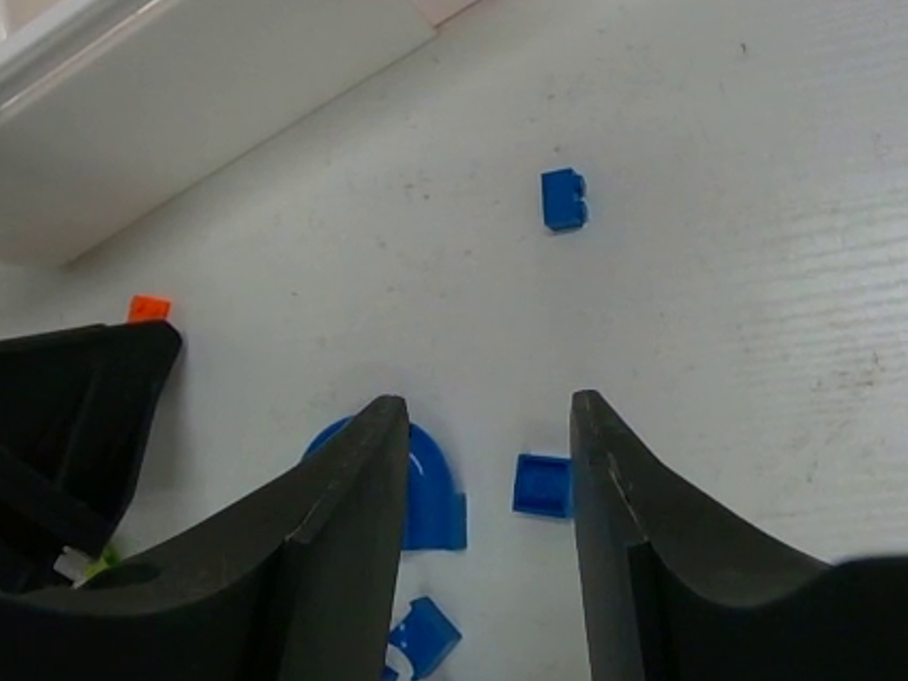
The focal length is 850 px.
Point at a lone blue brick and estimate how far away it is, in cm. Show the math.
Location: (562, 200)
Endpoints: (562, 170), (566, 232)
Apparent size = √((566 - 562)² + (232 - 170)²) = 62 px
Actual size ≈ 1.8 cm
Depth = focal length · actual size / apparent size = 850 · 1.8 / 62 = 24.7 cm
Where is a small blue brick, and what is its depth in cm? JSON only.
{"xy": [540, 485], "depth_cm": 23.0}
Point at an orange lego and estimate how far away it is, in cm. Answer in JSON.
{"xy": [153, 307], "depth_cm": 30.2}
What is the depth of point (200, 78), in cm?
25.1
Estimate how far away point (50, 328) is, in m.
0.323
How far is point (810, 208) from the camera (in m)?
0.223
